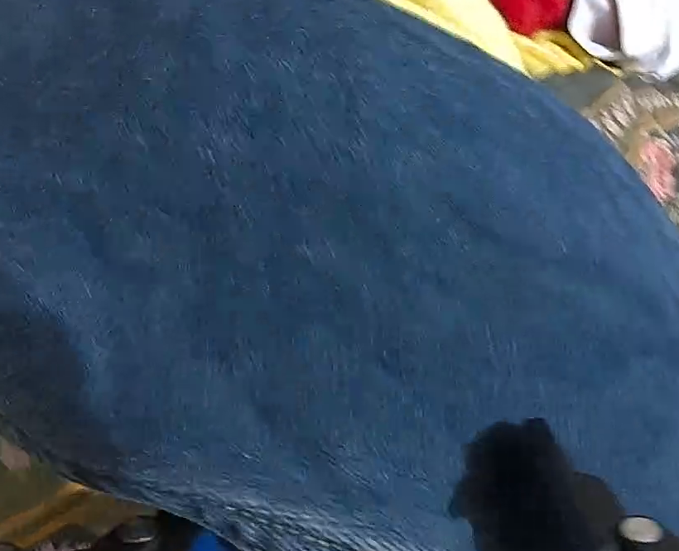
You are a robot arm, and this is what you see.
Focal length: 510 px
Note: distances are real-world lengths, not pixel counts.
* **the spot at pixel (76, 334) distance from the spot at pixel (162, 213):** 3 cm
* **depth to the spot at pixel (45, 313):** 8 cm
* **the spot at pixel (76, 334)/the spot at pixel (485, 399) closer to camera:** The spot at pixel (76, 334)
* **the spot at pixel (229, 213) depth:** 10 cm
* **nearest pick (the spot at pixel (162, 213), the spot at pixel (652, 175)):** The spot at pixel (162, 213)
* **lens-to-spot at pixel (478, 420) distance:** 10 cm
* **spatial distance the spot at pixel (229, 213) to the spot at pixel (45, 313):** 4 cm
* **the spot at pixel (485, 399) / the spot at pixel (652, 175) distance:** 26 cm
